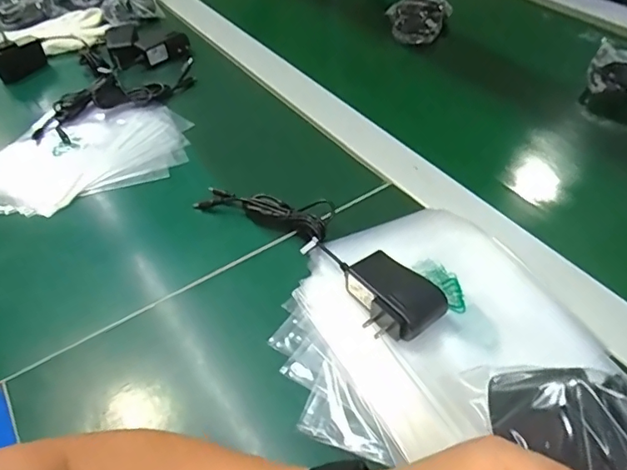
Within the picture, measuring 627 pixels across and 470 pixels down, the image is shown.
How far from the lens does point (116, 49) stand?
0.742 meters

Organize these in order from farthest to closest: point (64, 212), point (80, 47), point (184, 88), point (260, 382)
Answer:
point (80, 47)
point (184, 88)
point (64, 212)
point (260, 382)

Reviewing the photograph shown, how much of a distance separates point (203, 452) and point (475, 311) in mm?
230

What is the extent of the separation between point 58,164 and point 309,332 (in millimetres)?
377

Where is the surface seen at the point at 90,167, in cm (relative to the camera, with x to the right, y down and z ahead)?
(-25.3, -7.6, 58.3)

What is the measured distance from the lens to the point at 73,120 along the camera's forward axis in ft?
2.151

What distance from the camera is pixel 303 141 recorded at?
2.779 ft

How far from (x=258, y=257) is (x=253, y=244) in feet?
0.056

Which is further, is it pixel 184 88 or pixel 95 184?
pixel 184 88

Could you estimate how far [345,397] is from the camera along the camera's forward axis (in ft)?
1.214

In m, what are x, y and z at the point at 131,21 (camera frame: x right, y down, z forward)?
(-0.284, -0.332, 0.820)

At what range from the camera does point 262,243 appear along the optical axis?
0.493 m

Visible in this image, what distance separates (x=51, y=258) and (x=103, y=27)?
1.585 feet

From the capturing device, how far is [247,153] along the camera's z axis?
0.834 metres

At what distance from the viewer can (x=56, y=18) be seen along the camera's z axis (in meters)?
0.844

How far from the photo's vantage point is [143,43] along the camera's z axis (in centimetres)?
74.1

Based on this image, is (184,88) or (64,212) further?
(184,88)

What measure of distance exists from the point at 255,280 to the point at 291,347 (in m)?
0.078

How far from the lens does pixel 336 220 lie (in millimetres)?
490

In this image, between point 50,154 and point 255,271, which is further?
point 50,154

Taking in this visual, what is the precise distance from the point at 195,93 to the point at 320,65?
872mm

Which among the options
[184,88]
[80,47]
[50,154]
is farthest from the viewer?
[80,47]

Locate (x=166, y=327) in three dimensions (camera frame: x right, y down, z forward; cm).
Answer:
(-12.4, 7.8, 42.6)
